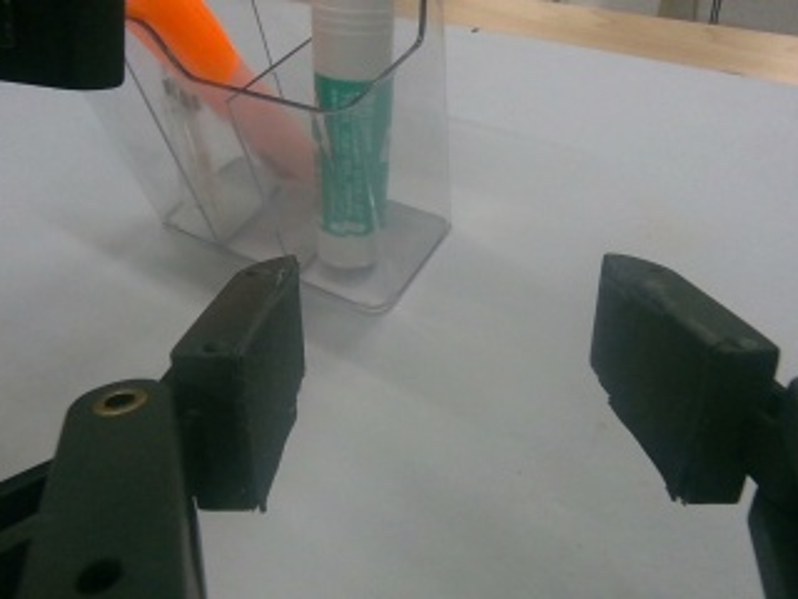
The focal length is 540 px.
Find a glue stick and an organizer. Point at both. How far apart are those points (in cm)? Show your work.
Glue stick: at (340, 71), depth ≈ 17.0 cm
Organizer: at (285, 168), depth ≈ 16.7 cm
Gap in the image plane ≈ 3.6 cm
Depth gap = 17.0 - 16.7 = 0.3 cm
Distance = √(gap in the image plane² + depth gap²) = √(3.6² + 0.3²) = 3.6 cm
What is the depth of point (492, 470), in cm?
16.5
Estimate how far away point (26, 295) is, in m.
0.231
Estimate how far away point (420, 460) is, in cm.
16.9
